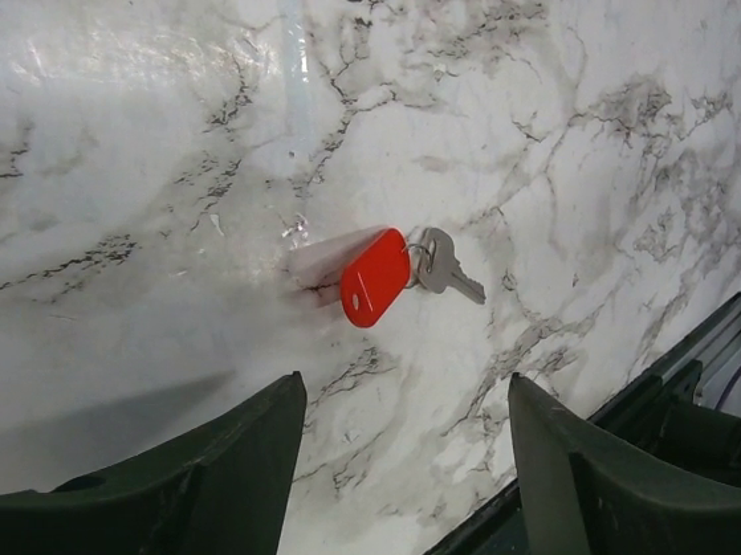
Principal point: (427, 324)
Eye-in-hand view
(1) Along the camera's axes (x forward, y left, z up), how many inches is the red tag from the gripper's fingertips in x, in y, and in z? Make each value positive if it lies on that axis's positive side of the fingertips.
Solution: 0.9, 0.4, 1.3
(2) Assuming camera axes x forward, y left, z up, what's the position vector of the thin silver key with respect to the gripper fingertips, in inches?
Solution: 2.5, -0.5, 1.6
